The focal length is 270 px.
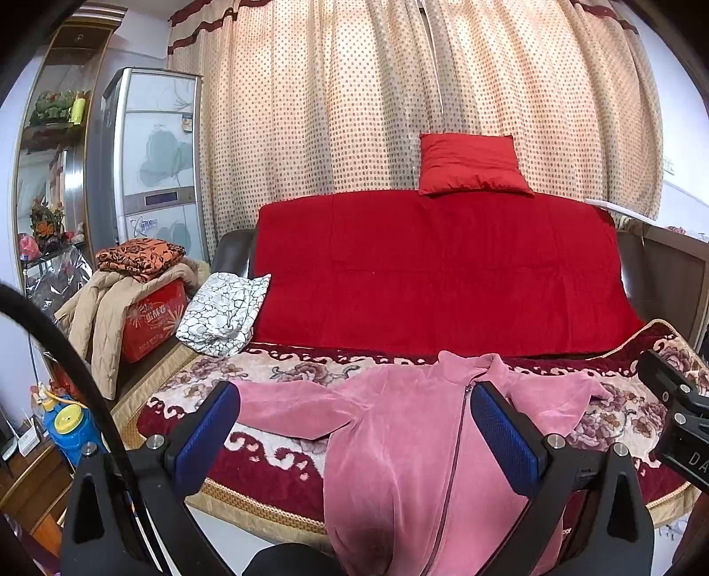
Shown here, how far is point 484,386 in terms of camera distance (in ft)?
0.331

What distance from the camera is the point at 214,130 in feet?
3.425

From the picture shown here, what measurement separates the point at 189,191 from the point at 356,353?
3.738 feet

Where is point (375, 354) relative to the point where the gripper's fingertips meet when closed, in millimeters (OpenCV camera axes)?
(59, 97, 580)

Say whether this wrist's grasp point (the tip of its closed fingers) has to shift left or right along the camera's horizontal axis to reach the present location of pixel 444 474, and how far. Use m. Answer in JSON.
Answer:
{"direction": "right", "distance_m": 0.137}

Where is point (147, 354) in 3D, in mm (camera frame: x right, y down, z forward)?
(-637, 155, 654)

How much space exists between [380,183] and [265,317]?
698 mm

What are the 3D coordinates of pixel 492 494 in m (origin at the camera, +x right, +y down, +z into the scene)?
(0.205, 0.278, 0.286)

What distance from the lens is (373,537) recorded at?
27.4 cm

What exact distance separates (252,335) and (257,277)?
0.227 metres

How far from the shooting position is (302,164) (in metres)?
1.080

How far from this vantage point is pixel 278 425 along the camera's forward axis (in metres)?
0.448

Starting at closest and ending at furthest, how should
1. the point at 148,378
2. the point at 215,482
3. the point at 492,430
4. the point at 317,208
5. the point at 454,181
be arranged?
the point at 492,430 < the point at 215,482 < the point at 148,378 < the point at 454,181 < the point at 317,208

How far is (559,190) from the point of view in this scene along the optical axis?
82.5 centimetres

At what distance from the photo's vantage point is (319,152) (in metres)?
1.039

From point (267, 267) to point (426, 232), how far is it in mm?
571

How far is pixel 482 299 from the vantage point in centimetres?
71.8

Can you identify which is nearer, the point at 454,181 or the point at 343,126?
the point at 454,181

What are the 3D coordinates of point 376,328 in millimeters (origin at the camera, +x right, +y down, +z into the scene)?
(67, 69, 780)

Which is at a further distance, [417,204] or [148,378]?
[417,204]

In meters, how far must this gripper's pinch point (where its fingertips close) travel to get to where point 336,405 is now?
0.356

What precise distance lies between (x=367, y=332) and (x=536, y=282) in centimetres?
53.7

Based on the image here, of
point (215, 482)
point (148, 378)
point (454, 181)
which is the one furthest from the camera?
point (454, 181)

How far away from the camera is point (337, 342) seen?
796 mm

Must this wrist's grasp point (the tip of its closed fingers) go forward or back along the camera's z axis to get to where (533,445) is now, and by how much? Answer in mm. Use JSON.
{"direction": "back", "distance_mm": 69}

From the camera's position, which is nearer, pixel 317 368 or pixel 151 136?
pixel 317 368

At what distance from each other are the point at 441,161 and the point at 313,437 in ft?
3.142
